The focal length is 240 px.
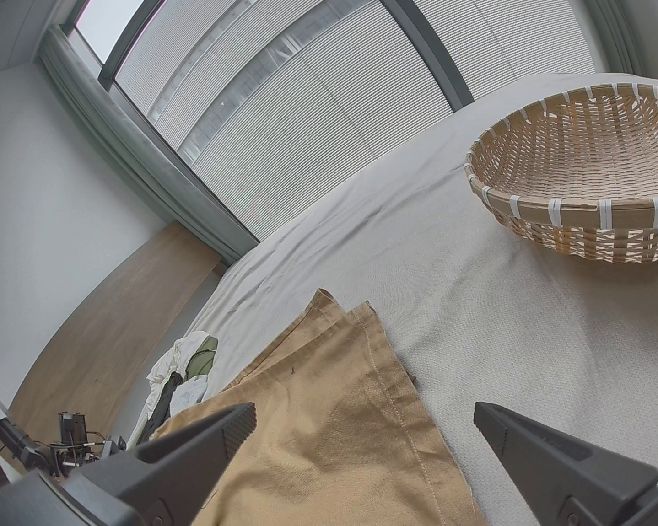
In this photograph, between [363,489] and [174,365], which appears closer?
[363,489]

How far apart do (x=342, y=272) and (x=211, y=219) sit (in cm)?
121.1

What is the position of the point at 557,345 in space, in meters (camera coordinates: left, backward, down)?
(-0.148, -0.106, 0.052)

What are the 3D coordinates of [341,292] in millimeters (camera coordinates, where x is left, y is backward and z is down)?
(-19, -361, 45)

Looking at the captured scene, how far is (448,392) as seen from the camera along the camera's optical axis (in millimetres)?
143

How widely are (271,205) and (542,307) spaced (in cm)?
142.9

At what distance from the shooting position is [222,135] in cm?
123.3

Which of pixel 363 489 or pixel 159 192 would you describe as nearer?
pixel 363 489

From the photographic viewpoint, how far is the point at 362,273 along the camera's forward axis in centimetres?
36.0

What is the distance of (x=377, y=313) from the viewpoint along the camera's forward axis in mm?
268

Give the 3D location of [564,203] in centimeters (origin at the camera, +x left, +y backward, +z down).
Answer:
(-13.2, -9.4, -3.8)

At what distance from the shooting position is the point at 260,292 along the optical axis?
2.117 feet

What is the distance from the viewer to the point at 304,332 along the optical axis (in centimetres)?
33.5

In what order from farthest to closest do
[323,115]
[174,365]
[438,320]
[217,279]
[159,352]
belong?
[217,279] → [323,115] → [159,352] → [174,365] → [438,320]

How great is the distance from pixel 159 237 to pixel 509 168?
1.575 m

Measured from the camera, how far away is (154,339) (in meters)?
0.945

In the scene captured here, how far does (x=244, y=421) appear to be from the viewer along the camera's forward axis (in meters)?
0.082

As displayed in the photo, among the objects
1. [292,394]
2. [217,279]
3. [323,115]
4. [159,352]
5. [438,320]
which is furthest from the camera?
[217,279]

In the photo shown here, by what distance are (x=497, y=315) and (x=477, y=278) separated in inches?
2.00

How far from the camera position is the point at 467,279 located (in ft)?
0.683

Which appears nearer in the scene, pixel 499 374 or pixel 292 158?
pixel 499 374

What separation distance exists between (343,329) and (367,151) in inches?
44.49

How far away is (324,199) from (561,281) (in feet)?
3.389
